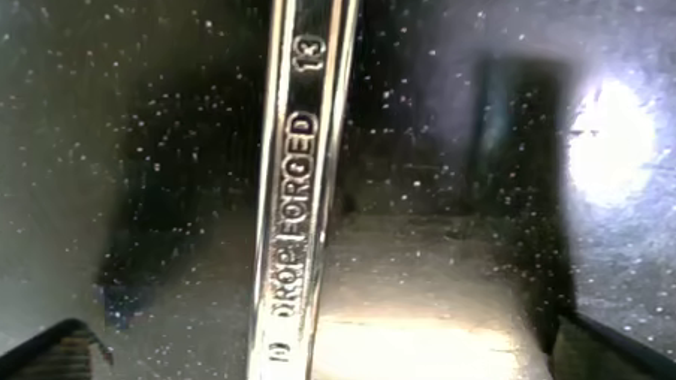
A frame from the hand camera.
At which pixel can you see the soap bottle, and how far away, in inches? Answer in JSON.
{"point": null, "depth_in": null}
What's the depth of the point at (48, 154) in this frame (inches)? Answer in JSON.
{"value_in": 3.3}
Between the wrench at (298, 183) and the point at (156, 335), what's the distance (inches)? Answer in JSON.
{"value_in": 2.0}
